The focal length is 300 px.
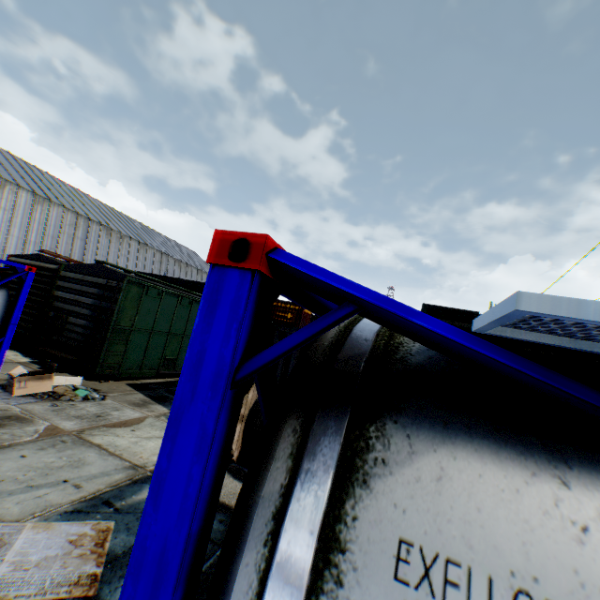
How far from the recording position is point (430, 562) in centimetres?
82

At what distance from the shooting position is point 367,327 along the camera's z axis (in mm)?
1588

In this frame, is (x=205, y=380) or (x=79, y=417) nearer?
(x=205, y=380)

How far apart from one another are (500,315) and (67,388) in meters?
10.5

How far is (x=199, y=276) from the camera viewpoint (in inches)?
2174

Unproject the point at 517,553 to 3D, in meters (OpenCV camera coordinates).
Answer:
(0.58, 0.67, 0.80)

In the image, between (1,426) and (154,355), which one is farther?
(154,355)

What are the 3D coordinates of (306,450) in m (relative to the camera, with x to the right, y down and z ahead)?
(0.02, 0.53, 1.05)

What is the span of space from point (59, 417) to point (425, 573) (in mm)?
7956

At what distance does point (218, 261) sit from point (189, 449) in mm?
642

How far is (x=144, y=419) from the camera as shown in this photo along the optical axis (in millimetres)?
7336

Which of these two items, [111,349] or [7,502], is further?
[111,349]

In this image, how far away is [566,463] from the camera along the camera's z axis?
902mm

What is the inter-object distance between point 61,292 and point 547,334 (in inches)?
526

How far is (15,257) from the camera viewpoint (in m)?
12.2

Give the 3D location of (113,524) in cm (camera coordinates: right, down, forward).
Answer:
(-229, 277, 370)

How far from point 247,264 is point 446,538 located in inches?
39.7

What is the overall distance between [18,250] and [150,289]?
2901 centimetres

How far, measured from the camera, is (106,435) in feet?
19.8

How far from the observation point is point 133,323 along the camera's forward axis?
33.9 ft

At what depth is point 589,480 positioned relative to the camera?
86 centimetres

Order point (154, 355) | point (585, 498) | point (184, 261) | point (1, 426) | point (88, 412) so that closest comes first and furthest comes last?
point (585, 498), point (1, 426), point (88, 412), point (154, 355), point (184, 261)

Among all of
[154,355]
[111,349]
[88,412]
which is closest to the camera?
[88,412]
